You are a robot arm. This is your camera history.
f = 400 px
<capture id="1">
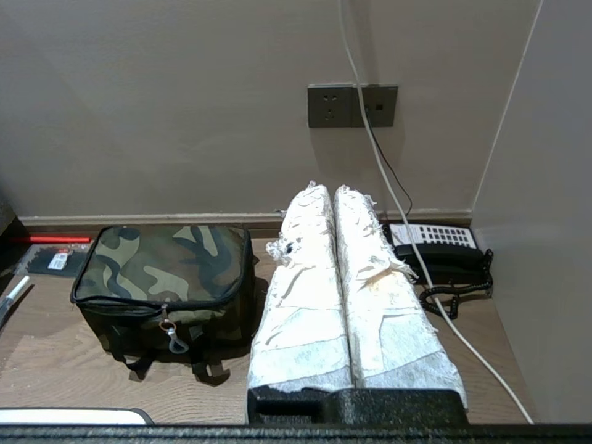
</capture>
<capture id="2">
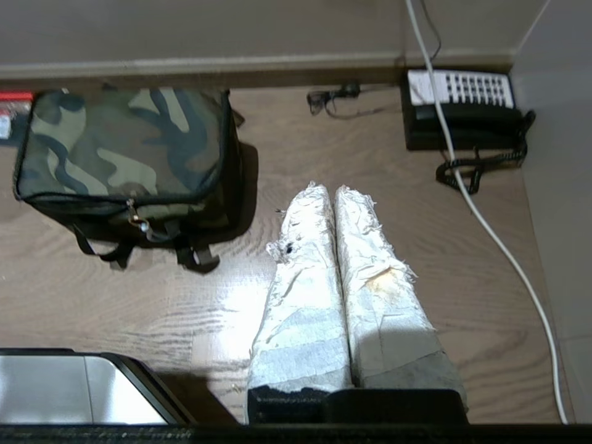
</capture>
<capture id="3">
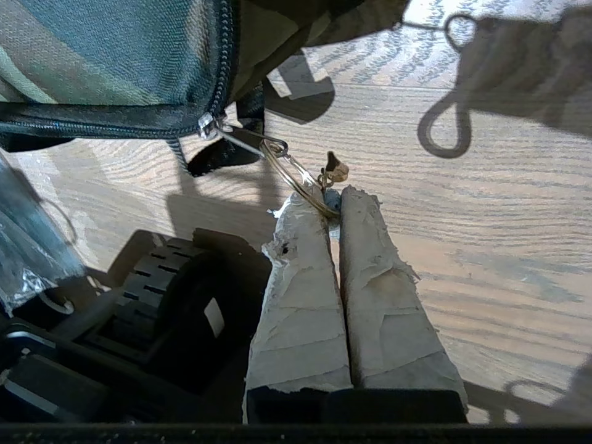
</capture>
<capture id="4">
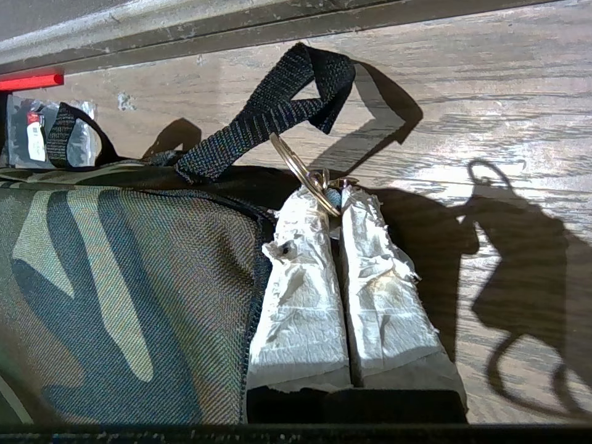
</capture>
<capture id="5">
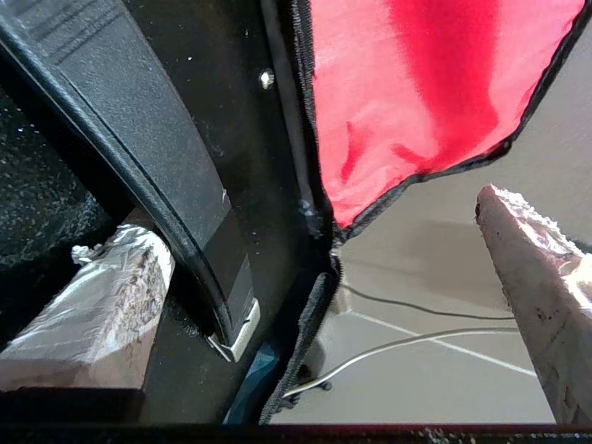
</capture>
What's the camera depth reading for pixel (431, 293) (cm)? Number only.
60.8

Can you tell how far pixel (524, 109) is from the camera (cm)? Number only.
27.9

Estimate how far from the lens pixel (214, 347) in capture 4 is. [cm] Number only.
14.4

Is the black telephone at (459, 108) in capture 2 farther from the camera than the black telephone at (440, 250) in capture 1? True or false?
false

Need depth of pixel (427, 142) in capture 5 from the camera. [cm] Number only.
26.9

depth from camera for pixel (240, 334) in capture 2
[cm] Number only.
66.5

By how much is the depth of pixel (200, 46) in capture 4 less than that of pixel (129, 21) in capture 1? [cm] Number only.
35.3

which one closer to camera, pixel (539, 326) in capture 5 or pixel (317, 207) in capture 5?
pixel (539, 326) in capture 5

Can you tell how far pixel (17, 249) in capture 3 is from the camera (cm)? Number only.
60.9

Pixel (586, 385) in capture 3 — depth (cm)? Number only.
37.2

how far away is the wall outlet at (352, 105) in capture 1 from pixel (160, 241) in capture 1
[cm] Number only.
47.0

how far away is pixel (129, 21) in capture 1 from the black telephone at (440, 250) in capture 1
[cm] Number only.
76.6

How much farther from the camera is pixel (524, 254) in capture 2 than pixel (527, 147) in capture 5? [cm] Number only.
36.4

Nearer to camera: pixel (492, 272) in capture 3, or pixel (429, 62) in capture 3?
pixel (429, 62) in capture 3

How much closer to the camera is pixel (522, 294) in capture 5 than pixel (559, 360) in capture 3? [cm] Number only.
27.0

